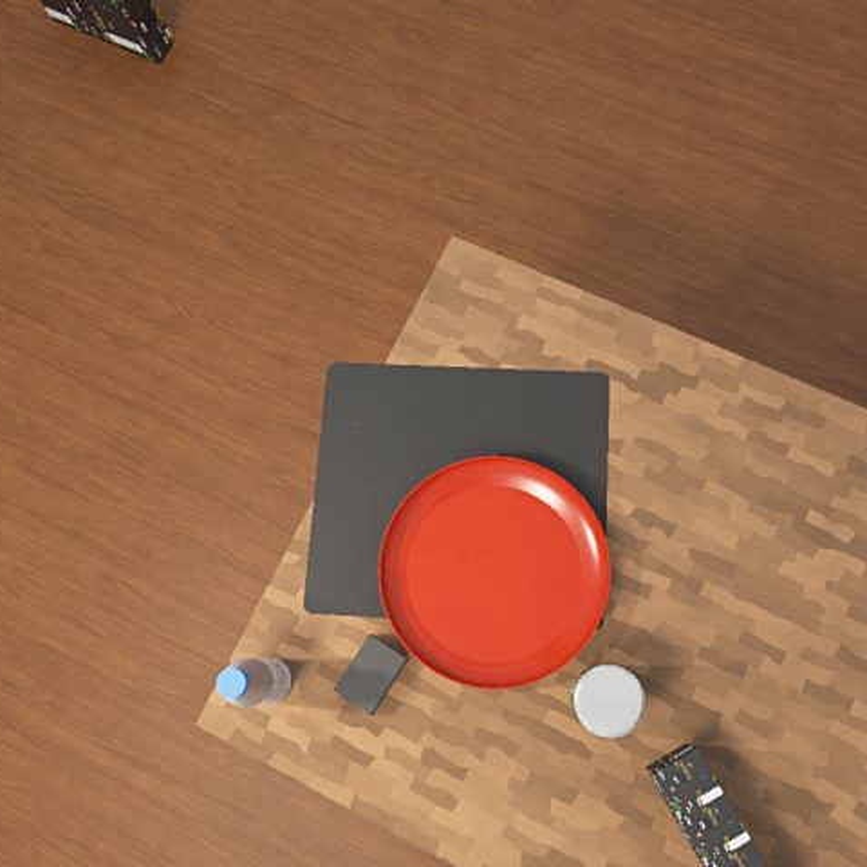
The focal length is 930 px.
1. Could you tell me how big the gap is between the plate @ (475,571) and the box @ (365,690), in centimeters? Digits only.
0.8
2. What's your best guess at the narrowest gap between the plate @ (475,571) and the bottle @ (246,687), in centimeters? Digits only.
13.3
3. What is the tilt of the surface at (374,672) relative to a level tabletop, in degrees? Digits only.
0
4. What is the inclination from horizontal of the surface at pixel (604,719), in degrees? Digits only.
0
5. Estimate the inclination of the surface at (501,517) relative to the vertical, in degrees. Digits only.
90
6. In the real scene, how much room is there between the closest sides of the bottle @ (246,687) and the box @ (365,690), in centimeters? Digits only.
5.3
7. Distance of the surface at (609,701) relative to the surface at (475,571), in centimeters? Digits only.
23.3
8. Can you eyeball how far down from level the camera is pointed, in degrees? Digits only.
75
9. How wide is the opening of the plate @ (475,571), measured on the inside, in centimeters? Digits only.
27.1
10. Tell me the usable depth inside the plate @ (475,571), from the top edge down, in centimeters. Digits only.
2.5
